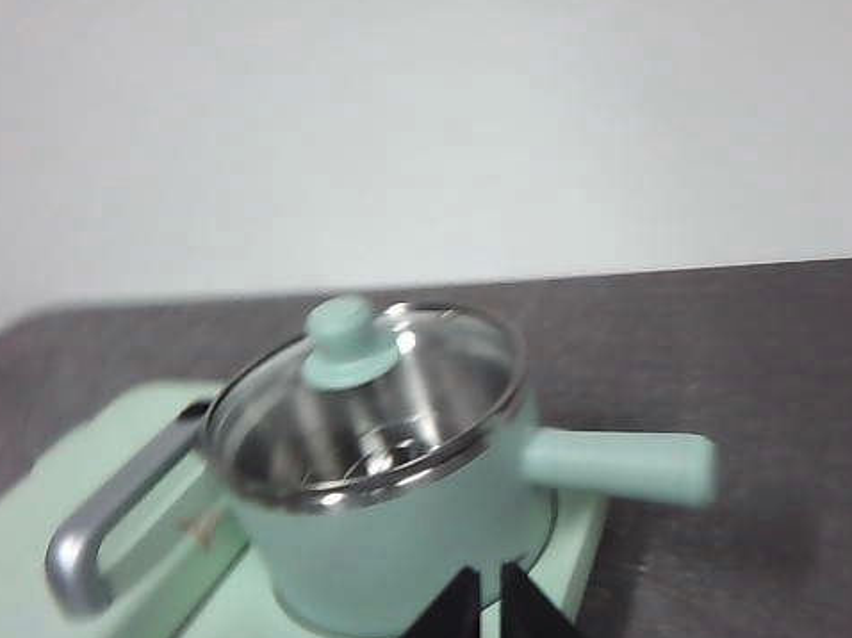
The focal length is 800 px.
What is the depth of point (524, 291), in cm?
78.5
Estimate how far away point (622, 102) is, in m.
0.691
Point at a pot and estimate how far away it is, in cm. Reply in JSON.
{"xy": [332, 457], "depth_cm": 41.2}
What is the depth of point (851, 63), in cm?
61.4
